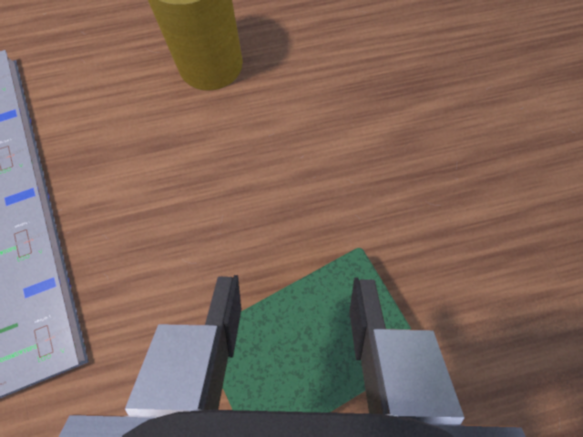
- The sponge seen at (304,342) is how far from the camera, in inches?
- approximately 7.7 inches
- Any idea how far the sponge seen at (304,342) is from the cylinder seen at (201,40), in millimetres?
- approximately 190 millimetres
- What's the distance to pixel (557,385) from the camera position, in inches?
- approximately 8.7 inches
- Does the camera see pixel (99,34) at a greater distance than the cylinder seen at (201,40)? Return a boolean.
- true
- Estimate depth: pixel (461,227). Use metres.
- approximately 0.248 metres
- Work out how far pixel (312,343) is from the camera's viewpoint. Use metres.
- approximately 0.197 metres
